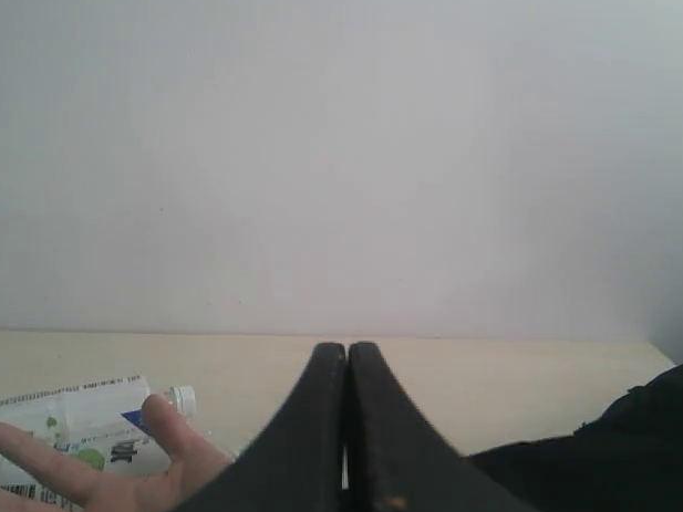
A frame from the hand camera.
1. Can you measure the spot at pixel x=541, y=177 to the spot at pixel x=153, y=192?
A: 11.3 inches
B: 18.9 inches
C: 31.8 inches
B
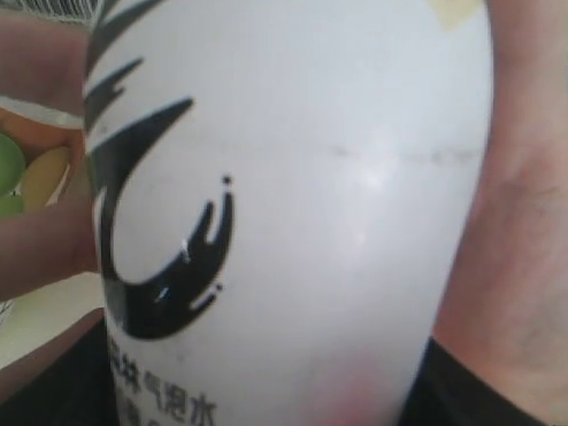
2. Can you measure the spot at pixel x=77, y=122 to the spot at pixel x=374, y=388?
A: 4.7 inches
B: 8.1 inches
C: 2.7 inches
A
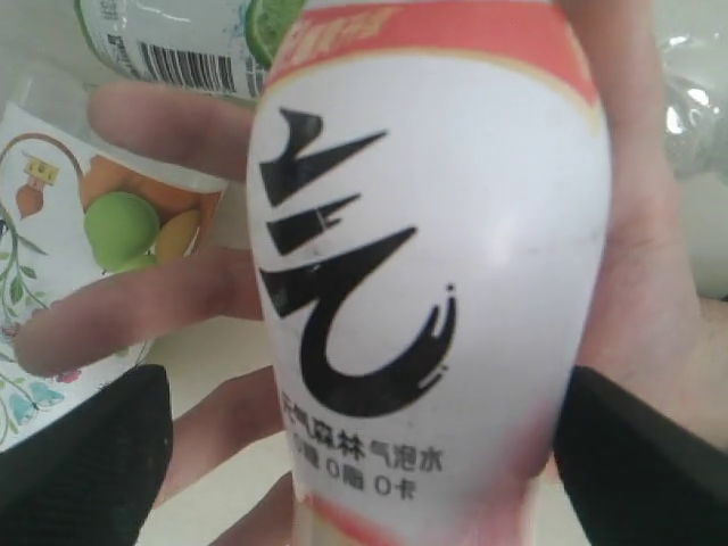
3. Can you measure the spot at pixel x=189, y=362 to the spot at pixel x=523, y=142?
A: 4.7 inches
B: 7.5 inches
B
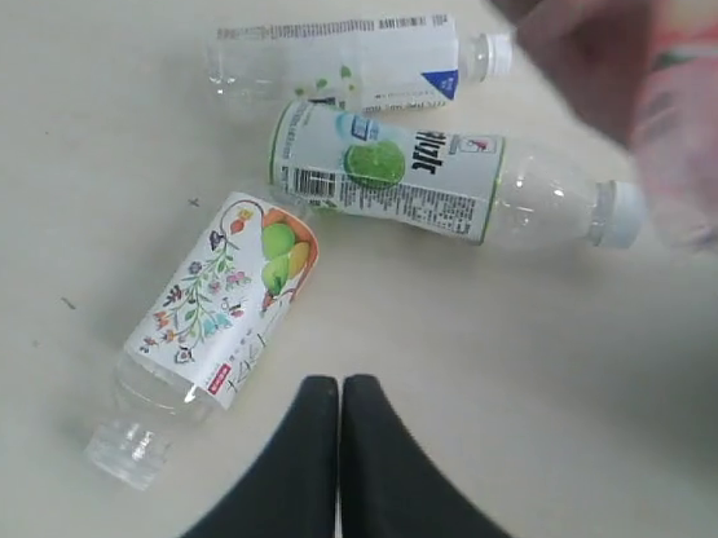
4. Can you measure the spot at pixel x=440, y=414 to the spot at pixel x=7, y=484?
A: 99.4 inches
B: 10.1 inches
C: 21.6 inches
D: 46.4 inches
B
